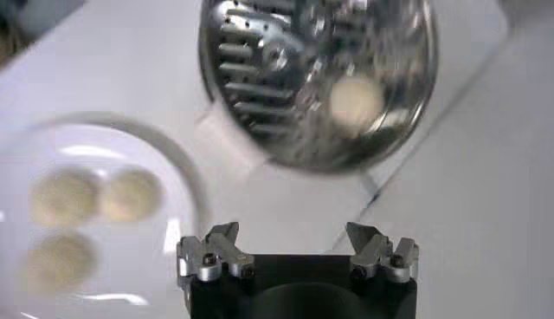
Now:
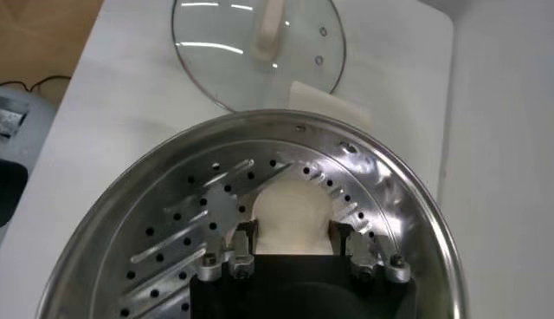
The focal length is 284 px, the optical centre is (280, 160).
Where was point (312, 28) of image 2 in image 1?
out of view
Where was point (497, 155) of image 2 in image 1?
[492, 80]
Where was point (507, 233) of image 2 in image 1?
[473, 126]
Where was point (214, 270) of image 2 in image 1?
on the gripper
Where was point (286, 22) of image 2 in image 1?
out of view
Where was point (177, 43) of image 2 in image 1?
out of view
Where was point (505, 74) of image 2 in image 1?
[528, 26]
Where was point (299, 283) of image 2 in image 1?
on the gripper
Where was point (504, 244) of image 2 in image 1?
[468, 132]
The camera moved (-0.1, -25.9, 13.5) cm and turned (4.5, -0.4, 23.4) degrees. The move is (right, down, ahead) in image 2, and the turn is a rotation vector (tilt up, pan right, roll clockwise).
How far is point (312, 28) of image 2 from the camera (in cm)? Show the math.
Match in image 1: out of view, so can't triangulate
Depth ≈ 47.7 cm
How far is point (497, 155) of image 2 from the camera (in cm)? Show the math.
Match in image 1: (492, 80)
Lens distortion: small
With the camera's turn undone = (492, 80) rotated by (-4.5, 0.4, -23.4) degrees = (445, 27)
Shift in y = 27 - 155 = -128 px
Pixels from centre = 27 - 160 = -133 px
Depth = (focal length · move down - pixels from centre · move ahead) / shift = (284 · (-25.9) - (-133) · 13.5) / (-128) = (-7355.6 - (-1795.5)) / (-128) = -5560.1 / (-128) = 43.4 cm
